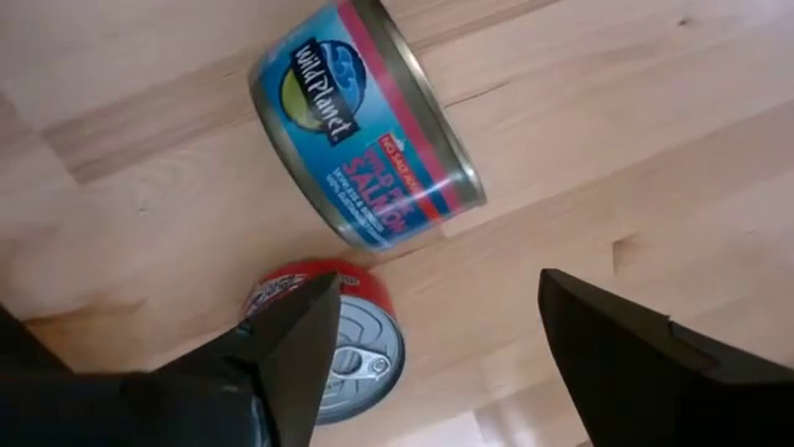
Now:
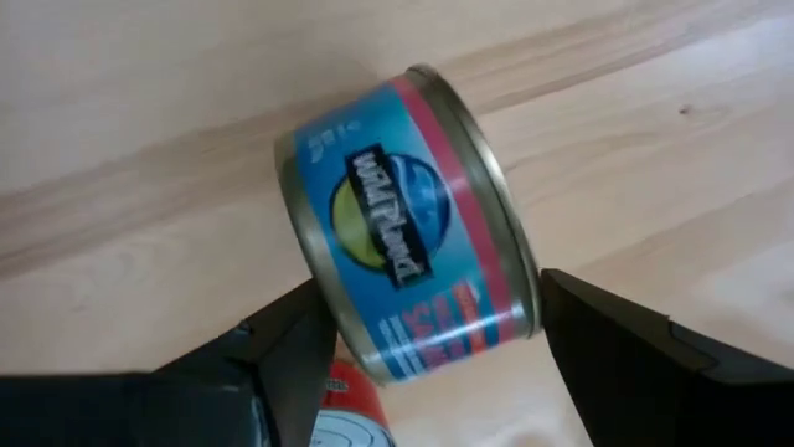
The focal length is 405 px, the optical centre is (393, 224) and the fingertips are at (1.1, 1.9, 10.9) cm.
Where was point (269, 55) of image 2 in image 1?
out of view
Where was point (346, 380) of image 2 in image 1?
[358, 277]
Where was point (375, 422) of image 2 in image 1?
[381, 309]
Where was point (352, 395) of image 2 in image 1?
[361, 287]
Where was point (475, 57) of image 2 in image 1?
out of view
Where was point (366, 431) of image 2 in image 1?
[375, 319]
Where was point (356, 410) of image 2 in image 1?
[365, 297]
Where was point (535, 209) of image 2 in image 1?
[530, 125]
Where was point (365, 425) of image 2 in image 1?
[373, 312]
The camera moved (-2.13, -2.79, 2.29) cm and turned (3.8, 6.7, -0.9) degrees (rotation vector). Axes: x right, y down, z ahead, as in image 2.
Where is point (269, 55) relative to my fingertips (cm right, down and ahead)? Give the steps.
Same point in image 1: out of view, so can't triangulate
Depth ≈ 13.5 cm
Right of the camera = (x - centre x) * depth / focal length = (269 - 393) * 13.5 / 405 = -4.1 cm
Down from the camera = (y - centre y) * depth / focal length = (55 - 224) * 13.5 / 405 = -5.6 cm
From the fingertips = (right, down, depth) - fingertips = (-4.1, -5.6, 13.5) - (1.1, 1.9, 10.9) = (-5.2, -7.5, 2.6) cm
If I closed now, would that point be between the fingertips? no
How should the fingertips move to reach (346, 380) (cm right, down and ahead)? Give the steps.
Same point in image 1: (358, 277)
Lens distortion: small
With the camera's turn undone = (358, 277) rotated by (-3.8, -6.7, 0.9) degrees = (308, 305)
Parallax in y = 305 - 380 = -75 px
Pixels from centre = 305 - 224 = 81 px
Depth = (focal length * move down - pixels from centre * move ahead) / parallax = (405 * (-2.79) - 81 * 2.29) / (-75) = (-1129.95 - 185.49) / (-75) = -1315.44 / (-75) = 17.5 cm
Right of the camera = (x - centre x) * depth / focal length = (346 - 393) * 17.5 / 405 = -2.0 cm
Down from the camera = (y - centre y) * depth / focal length = (380 - 224) * 17.5 / 405 = 6.7 cm
From the fingertips = (right, down, depth) - fingertips = (-2.0, 6.7, 17.5) - (1.1, 1.9, 10.9) = (-3.1, 4.8, 6.6) cm
If I closed now, would that point be between the fingertips? no
